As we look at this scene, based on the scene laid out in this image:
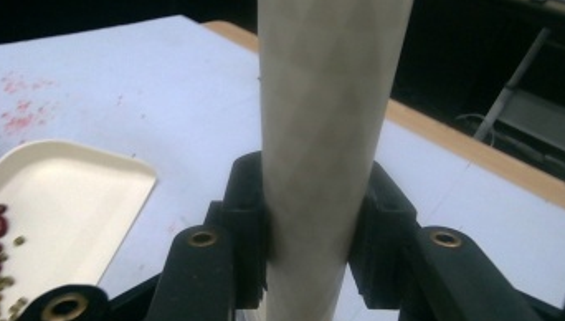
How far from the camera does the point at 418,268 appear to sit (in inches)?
2.73

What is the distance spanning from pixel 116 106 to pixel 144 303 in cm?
35.1

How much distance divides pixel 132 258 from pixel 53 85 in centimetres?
26.3

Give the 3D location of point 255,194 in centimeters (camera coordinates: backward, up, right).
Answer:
(-8.5, -0.8, -0.7)

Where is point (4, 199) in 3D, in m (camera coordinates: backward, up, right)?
(-0.258, -0.029, -0.207)

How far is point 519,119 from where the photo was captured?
1501 millimetres

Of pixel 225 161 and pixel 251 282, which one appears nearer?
pixel 251 282

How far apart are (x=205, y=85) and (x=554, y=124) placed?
1.534 m

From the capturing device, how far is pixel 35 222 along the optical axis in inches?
9.71

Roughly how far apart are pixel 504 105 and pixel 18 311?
5.578 feet

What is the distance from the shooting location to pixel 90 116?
355 mm

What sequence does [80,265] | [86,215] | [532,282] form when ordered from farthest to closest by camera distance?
[532,282] > [86,215] > [80,265]

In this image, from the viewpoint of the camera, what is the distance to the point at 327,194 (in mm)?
76

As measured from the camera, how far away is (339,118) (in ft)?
0.216

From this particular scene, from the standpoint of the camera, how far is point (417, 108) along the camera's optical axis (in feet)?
6.215

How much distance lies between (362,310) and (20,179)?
0.907 ft

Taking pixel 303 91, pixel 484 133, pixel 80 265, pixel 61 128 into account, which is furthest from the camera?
pixel 484 133

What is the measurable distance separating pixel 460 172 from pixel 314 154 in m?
0.365

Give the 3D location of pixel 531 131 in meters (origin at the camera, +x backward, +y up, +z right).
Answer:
(-1.495, 0.118, 1.021)

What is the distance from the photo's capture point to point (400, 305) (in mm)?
82

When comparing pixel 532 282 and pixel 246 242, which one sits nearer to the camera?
pixel 246 242

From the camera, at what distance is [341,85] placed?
6.2 centimetres

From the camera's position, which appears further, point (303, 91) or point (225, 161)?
point (225, 161)
